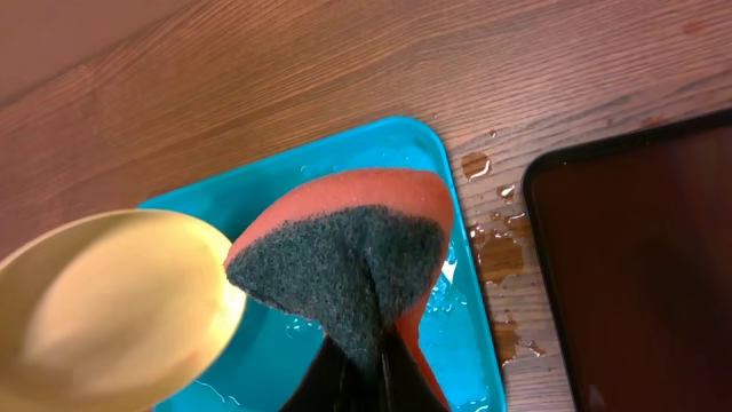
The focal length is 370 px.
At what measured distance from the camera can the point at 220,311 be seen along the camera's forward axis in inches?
13.74

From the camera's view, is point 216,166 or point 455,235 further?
point 216,166

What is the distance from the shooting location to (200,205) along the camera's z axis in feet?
1.45

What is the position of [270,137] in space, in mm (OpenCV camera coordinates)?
(-102, -73, 410)

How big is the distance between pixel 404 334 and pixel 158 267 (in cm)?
29.2

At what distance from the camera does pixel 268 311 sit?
405 mm

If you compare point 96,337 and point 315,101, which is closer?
point 96,337

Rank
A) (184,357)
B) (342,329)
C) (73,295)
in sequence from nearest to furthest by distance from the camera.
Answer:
(342,329)
(73,295)
(184,357)

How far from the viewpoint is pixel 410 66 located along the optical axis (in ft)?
1.15

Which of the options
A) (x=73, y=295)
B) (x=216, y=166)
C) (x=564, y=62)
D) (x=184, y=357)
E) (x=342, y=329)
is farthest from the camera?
(x=216, y=166)

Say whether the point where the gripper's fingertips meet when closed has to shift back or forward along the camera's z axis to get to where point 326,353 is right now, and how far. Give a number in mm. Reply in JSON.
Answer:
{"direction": "back", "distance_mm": 21}

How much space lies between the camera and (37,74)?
0.57 m

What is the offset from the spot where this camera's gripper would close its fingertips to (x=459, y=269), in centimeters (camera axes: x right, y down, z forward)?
(8.6, 2.3, 23.4)

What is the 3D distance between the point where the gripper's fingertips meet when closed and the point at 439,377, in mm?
277

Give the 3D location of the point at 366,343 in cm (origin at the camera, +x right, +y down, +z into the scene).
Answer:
(0.1, 2.9, 7.6)

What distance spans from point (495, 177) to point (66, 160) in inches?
23.63

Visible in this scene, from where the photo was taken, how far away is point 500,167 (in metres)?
0.32

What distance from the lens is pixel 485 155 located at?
32.5cm

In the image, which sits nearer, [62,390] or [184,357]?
[62,390]

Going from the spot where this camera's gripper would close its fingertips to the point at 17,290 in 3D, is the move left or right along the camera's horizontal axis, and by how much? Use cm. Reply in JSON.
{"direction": "left", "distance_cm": 23.0}

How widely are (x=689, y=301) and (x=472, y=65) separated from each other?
0.810ft

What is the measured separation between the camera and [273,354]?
403 mm

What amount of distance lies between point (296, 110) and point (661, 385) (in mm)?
395

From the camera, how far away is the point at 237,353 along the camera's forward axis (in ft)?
1.38

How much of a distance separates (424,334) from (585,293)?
5.42 inches

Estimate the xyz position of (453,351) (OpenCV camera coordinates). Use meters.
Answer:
(0.081, 0.132, 0.330)

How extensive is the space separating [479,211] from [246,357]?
0.987 feet
